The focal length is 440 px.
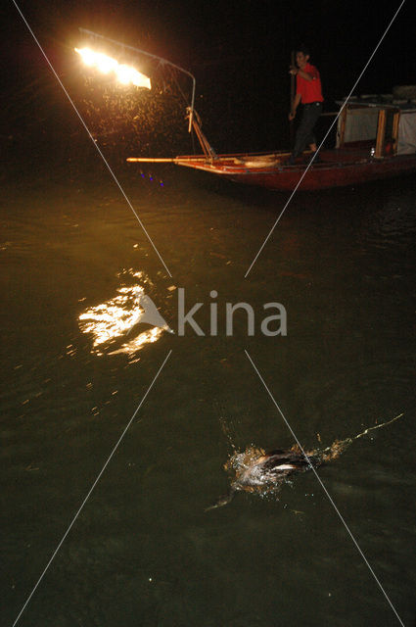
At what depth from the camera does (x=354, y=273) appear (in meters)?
7.41

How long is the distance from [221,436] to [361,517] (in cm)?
137

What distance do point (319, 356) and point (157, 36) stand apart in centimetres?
2183

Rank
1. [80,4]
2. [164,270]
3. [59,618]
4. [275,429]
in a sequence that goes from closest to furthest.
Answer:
[59,618]
[275,429]
[164,270]
[80,4]

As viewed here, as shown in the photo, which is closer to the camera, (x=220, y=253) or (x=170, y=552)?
(x=170, y=552)

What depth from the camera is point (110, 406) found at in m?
4.53

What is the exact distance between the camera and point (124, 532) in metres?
3.28

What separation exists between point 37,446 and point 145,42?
2252cm

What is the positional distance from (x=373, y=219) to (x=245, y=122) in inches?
466

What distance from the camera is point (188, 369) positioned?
16.7 ft

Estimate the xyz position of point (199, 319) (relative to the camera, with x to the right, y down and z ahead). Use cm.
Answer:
(-12, 9, 614)

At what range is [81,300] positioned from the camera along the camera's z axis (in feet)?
21.7

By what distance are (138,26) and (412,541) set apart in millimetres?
24446

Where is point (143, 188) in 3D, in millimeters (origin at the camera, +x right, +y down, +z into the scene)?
(-1961, -3788, 13258)

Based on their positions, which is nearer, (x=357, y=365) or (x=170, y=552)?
(x=170, y=552)

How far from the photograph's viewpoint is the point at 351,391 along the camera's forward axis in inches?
184

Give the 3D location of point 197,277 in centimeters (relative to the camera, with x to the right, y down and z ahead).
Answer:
(-18, -60, 739)

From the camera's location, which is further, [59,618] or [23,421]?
[23,421]

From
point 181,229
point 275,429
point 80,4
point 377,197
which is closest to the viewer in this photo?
point 275,429

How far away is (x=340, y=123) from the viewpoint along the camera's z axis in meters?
14.1

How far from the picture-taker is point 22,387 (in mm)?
4758

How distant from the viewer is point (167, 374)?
4992 millimetres

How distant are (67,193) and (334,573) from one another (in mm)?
12082
